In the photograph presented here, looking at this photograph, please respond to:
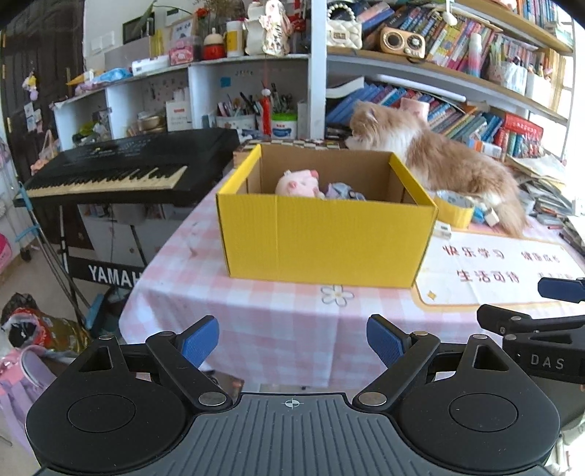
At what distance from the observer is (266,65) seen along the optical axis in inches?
33.22

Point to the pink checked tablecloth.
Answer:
[278,330]

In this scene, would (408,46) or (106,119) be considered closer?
(408,46)

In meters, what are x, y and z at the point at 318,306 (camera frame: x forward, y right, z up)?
(0.303, 0.027, -0.060)

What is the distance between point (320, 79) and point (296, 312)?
63.1 centimetres

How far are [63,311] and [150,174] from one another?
1.044 metres

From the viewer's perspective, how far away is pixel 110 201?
577 millimetres

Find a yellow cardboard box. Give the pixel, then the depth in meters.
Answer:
(325, 242), 0.290 meters

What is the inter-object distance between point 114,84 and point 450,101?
118.8cm

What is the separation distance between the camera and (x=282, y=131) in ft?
2.607

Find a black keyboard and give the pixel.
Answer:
[121, 165]

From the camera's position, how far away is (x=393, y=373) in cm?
6.9

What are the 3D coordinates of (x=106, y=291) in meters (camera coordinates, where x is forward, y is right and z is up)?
(1.108, -0.922, -0.191)

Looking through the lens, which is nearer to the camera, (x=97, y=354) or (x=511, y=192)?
(x=97, y=354)

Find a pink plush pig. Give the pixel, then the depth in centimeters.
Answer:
(298, 183), 37.5 centimeters

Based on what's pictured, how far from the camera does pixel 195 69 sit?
694 mm

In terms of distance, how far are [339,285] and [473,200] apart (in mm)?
414

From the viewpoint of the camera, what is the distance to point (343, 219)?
0.890ft

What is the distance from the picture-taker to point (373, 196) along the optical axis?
0.466m

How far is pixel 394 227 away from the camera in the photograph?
27.1 cm

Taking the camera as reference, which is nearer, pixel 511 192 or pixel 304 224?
pixel 304 224
